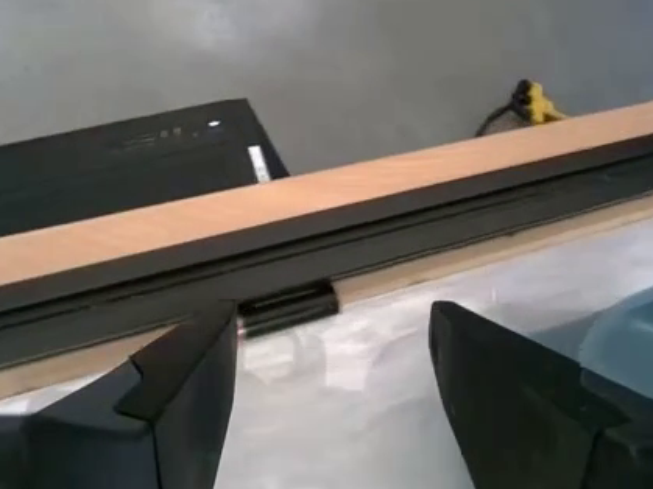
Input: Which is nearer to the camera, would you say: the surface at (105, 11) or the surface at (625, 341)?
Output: The surface at (625, 341).
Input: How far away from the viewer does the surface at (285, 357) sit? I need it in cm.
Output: Approx. 14.5 centimeters.
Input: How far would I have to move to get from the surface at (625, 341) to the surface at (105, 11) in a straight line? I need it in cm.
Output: Approx. 113.8 centimeters.
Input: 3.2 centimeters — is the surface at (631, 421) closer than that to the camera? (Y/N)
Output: N.
